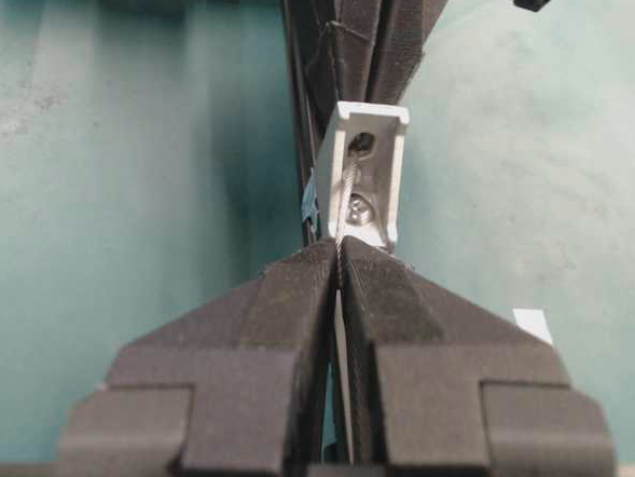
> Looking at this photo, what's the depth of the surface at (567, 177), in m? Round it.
Approximately 0.27 m
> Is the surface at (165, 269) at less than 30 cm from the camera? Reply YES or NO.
YES
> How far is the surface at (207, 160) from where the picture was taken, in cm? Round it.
Approximately 24 cm
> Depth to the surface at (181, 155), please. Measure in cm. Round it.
Approximately 23 cm
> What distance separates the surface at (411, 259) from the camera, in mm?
Approximately 231 mm
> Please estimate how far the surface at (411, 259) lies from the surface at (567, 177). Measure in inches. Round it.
Approximately 3 in
